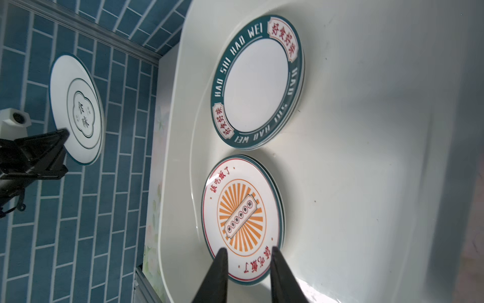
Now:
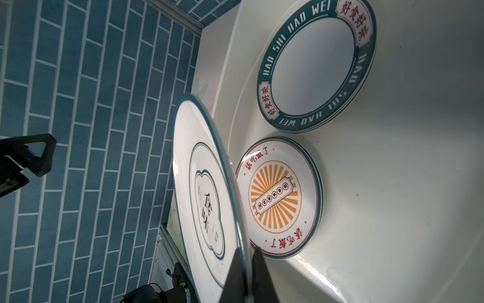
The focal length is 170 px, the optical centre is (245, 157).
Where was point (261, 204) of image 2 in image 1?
[230, 227]
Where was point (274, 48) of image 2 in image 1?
[221, 70]
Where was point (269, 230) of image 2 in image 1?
[241, 254]
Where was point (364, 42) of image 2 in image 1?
[294, 57]
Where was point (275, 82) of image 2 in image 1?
[227, 103]
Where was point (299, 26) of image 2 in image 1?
[240, 48]
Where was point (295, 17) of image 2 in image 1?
[235, 41]
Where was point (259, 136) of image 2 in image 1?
[220, 158]
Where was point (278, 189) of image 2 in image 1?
[244, 208]
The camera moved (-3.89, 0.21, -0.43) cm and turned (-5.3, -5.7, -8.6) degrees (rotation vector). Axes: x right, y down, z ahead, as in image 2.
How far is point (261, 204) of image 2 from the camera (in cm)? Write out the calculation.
Match in image 1: (230, 227)
Lens distortion: small
Without the rotation = (230, 227) rotated by (5.3, 5.7, 8.6) degrees = (238, 207)
Shift in x = 238 − 261 = -23 px
Pixels from centre = 238 − 245 = -7 px
Depth = (focal length × move right − pixels from centre × move ahead) / shift = (170 × (-3.89) − (-7) × (-0.43)) / (-23) = (-661.3 − 3.01) / (-23) = -664.31 / (-23) = 28.9 cm
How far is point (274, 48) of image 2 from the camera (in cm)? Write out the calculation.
Match in image 1: (221, 70)
Lens distortion: small, but non-square pixels can throw off triangulation
Depth ≈ 30.0 cm
